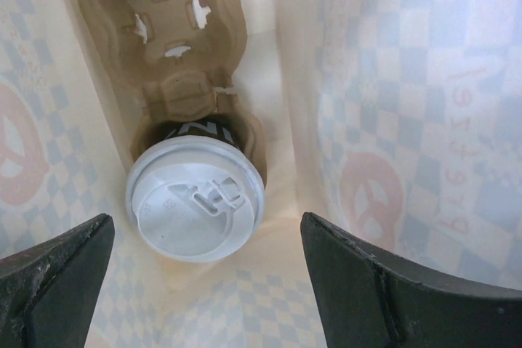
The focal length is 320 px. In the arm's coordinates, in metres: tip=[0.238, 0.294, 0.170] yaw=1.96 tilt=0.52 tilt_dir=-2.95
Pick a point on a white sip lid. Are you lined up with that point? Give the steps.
White sip lid: at (195, 194)
Spot straight below the gripper: (200, 188)
Error right in the image ≈ -0.003 m
Error up in the image ≈ -0.004 m
Image right, in the arm's axes = (cos(yaw), sin(yaw)) = (cos(1.96), sin(1.96)) = (-0.379, 0.925)
Image up, in the arm's axes = (-sin(yaw), cos(yaw)) = (-0.925, -0.379)
Move = error right * image right + error up * image up = -0.003 * (-0.379, 0.925) + (-0.004) * (-0.925, -0.379) = (0.005, -0.001) m
Target = tip + move = (0.238, 0.294) + (0.005, -0.001) = (0.243, 0.293) m
Distance to move = sqrt(0.005^2 + (-0.001)^2) = 0.005 m
Lined up (within 0.02 m)? 0.005 < 0.02, so yes
